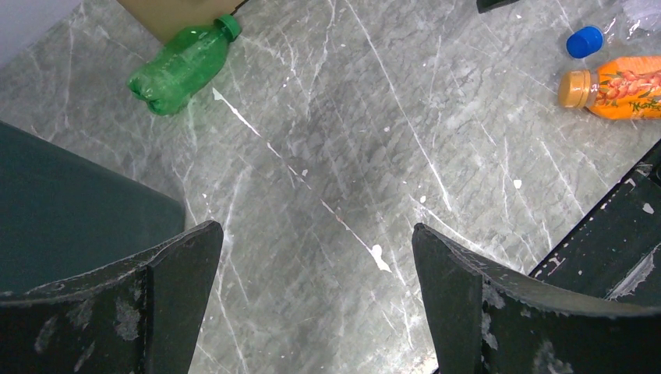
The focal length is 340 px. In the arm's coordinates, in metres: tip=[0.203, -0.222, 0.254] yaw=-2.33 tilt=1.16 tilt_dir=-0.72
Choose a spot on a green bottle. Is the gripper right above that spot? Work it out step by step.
Green bottle: at (164, 83)
Going straight down, the gripper lands at: (344, 260)
Gap right in the image ≈ -0.210 m
Gap up in the image ≈ 0.201 m
Image right, in the arm's axes = (cos(yaw), sin(yaw)) = (cos(-2.33), sin(-2.33)) = (-0.688, -0.725)
Image up, in the arm's axes = (-sin(yaw), cos(yaw)) = (0.725, -0.688)
Move = gap right · image right + gap up · image up = -0.210 · (-0.688, -0.725) + 0.201 · (0.725, -0.688) = (0.290, 0.014) m
Goal = tip + move = (0.203, -0.222) + (0.290, 0.014) = (0.493, -0.208) m
Distance to move = √(0.290² + 0.014²) = 0.290 m
Lined up (within 0.02 m)? 0.290 ≥ 0.02, so no
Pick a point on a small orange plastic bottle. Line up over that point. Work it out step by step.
Small orange plastic bottle: at (618, 89)
Going straight down, the gripper lands at: (344, 260)
Gap right in the image ≈ 0.282 m
Gap up in the image ≈ 0.167 m
Image right, in the arm's axes = (cos(yaw), sin(yaw)) = (cos(-2.33), sin(-2.33)) = (-0.688, -0.725)
Image up, in the arm's axes = (-sin(yaw), cos(yaw)) = (0.725, -0.688)
Move = gap right · image right + gap up · image up = 0.282 · (-0.688, -0.725) + 0.167 · (0.725, -0.688) = (-0.073, -0.319) m
Goal = tip + move = (0.203, -0.222) + (-0.073, -0.319) = (0.130, -0.541) m
Distance to move = √((-0.073)² + (-0.319)²) = 0.327 m
Already lined up (within 0.02 m)? 0.327 ≥ 0.02, so no
